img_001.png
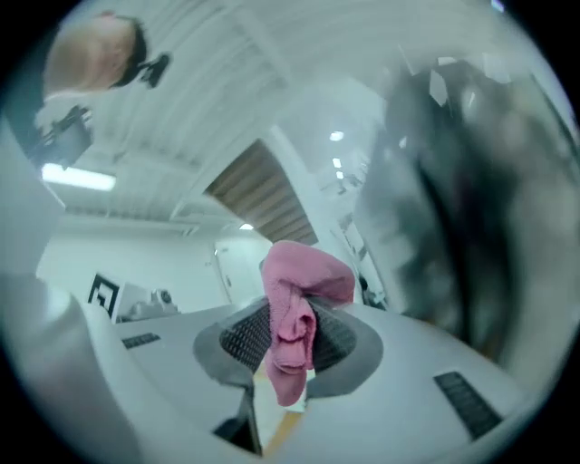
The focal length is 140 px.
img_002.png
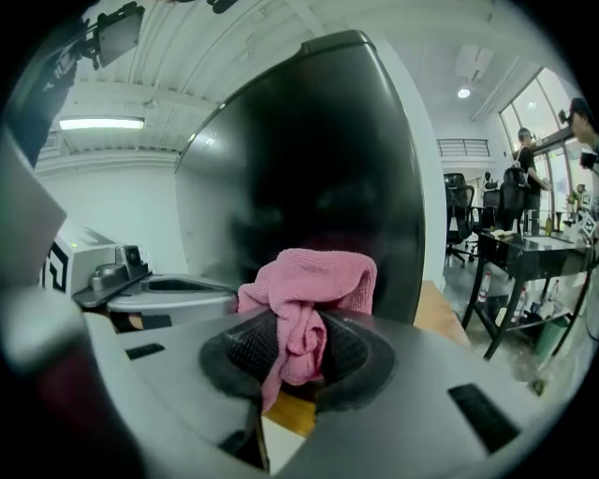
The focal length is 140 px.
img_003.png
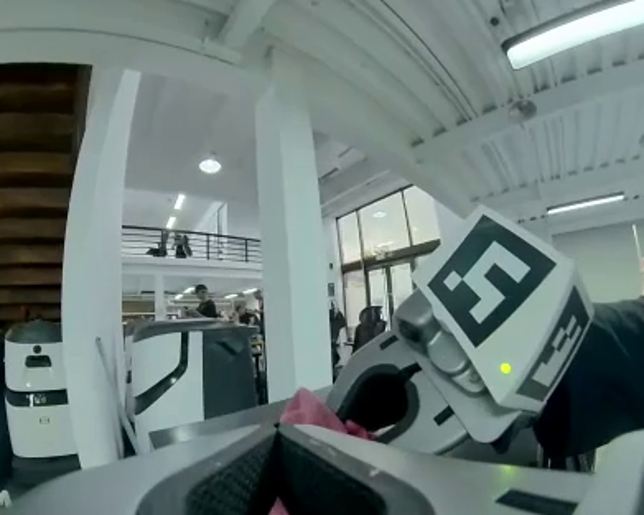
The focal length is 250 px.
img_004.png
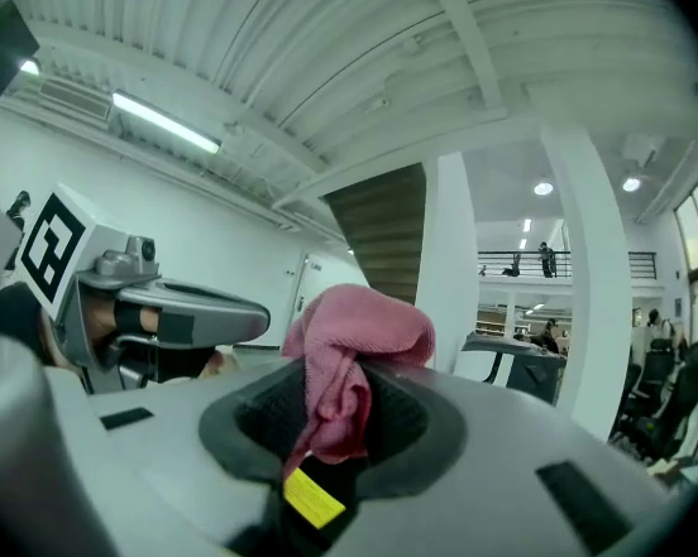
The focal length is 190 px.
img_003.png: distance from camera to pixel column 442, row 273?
15 cm
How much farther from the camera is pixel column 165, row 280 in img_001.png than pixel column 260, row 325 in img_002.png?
186 cm
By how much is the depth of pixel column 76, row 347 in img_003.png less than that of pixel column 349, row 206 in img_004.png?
167 cm
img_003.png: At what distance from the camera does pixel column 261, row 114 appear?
138 cm
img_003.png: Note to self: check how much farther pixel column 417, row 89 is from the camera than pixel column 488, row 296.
165 cm
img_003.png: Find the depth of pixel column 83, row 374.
62 cm
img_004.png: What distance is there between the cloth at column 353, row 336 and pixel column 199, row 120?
251 cm
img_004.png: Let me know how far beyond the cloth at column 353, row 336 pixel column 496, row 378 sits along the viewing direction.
88 cm
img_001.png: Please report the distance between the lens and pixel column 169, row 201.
196 cm
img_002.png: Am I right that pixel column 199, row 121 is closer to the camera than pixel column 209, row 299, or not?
no
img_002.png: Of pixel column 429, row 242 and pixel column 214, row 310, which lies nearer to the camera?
pixel column 214, row 310
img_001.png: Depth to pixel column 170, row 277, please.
205 cm
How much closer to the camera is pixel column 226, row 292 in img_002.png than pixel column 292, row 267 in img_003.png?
95 cm
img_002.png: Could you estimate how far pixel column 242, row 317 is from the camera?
7 cm
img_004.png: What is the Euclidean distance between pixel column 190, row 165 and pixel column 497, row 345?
393 cm
